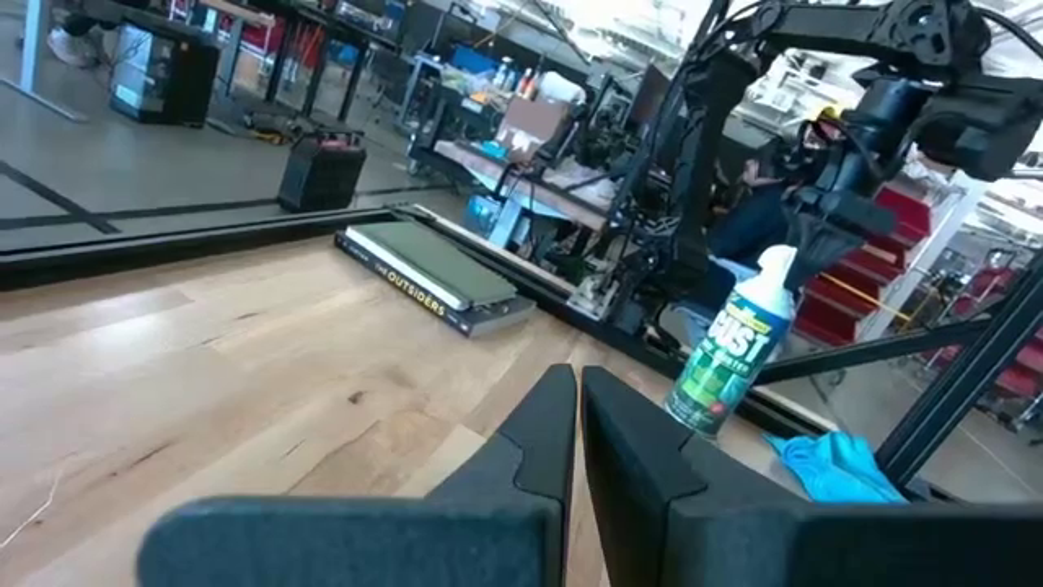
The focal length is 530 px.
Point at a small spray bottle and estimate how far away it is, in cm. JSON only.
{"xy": [735, 344], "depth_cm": 56.5}
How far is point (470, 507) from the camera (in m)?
0.035
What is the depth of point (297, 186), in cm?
287.7
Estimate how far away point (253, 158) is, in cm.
340.3
